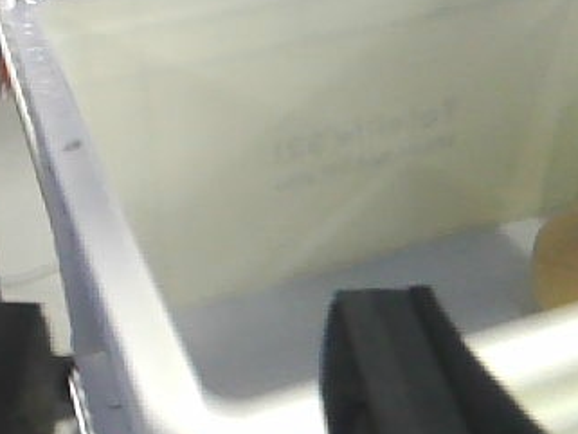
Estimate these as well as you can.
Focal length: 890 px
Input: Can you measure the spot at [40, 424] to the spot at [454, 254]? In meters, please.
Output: ~0.48m.
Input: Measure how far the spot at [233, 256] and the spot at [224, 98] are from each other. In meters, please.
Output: ~0.10m.
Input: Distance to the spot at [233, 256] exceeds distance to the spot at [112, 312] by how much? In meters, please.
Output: ~0.28m.
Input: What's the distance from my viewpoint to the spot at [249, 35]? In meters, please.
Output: ~0.45m.
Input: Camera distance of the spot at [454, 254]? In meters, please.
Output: ~0.57m.
